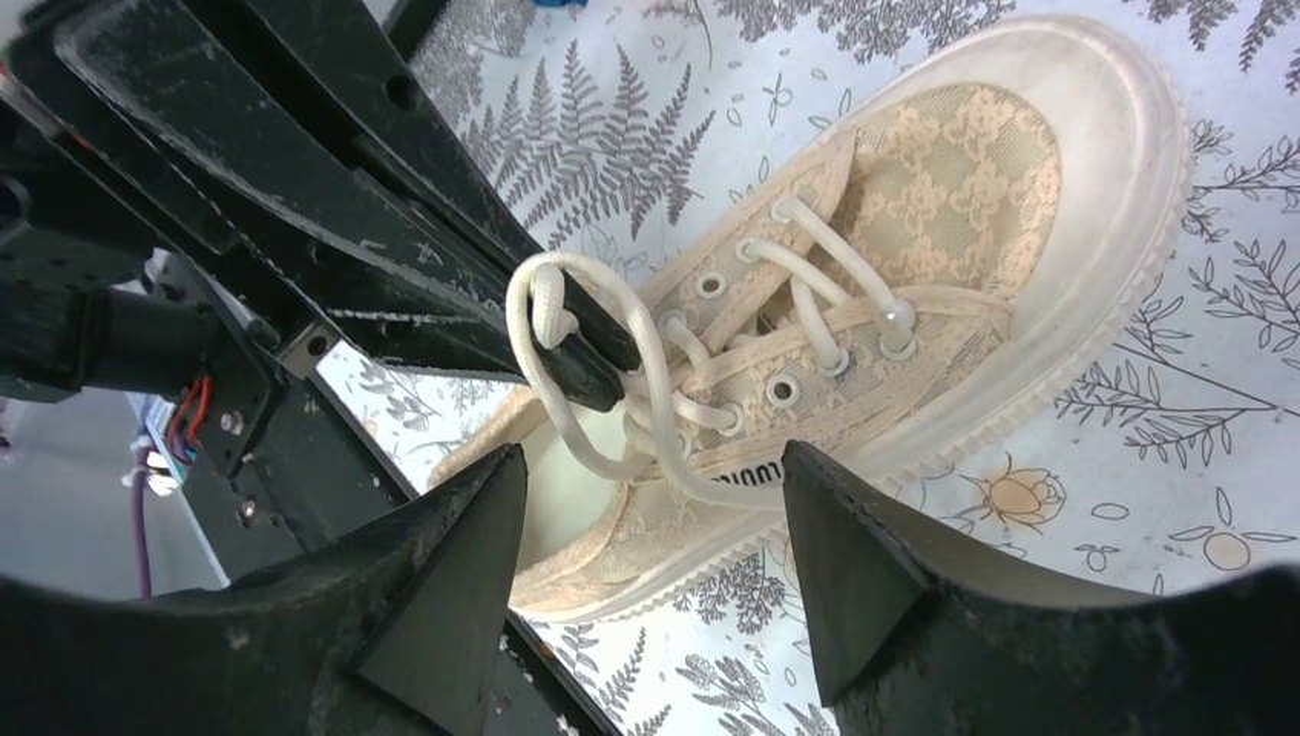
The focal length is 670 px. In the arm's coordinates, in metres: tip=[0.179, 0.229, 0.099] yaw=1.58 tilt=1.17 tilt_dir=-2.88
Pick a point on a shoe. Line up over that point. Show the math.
Shoe: at (877, 318)
Going straight down, the gripper lands at: (677, 460)
Offset right in the picture ~ 0.043 m
Offset up in the picture ~ 0.035 m
Picture right, in the arm's axes = (cos(yaw), sin(yaw)) = (cos(1.58), sin(1.58)) = (-0.009, 1.000)
Picture up, in the arm's axes = (-sin(yaw), cos(yaw)) = (-1.000, -0.009)
Move = offset right * picture right + offset up * picture up = 0.043 * (-0.009, 1.000) + 0.035 * (-1.000, -0.009) = (-0.035, 0.043) m
New position = tip + move = (0.179, 0.229) + (-0.035, 0.043) = (0.144, 0.272) m
Distance to move = sqrt((-0.035)**2 + 0.043**2) = 0.055 m
Already lined up (within 0.02 m)? 0.055 >= 0.02, so no
